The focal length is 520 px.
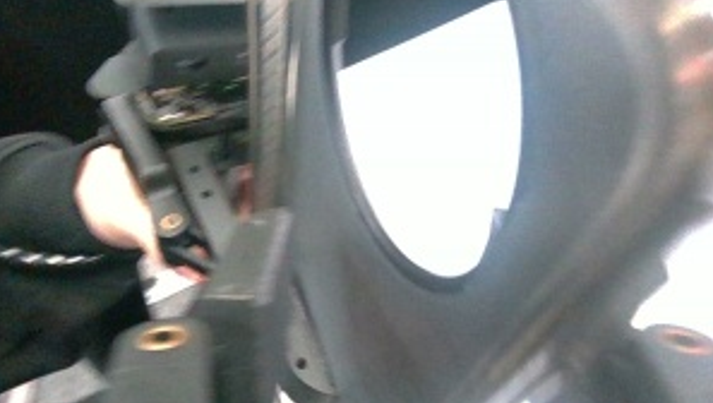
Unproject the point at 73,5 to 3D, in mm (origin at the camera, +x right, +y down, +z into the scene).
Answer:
(-679, -468, 1242)

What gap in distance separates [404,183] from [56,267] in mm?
220

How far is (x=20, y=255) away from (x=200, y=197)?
19.9cm

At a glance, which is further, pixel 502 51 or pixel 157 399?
pixel 502 51

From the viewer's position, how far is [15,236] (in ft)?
0.949

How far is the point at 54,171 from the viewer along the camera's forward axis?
0.274m

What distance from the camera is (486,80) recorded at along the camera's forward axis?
1.331ft

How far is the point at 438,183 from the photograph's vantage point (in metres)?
0.340

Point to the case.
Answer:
(577, 118)

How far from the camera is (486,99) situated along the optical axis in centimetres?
38.8

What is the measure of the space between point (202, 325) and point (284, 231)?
26 mm

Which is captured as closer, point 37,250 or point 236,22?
point 236,22

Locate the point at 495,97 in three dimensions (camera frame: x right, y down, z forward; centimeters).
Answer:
(10.1, -7.5, 38.6)

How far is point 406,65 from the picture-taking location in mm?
458

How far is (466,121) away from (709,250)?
17.5 centimetres

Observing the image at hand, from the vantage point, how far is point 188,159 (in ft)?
0.540

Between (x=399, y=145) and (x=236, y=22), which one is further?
(x=399, y=145)

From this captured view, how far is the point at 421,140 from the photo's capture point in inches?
14.91
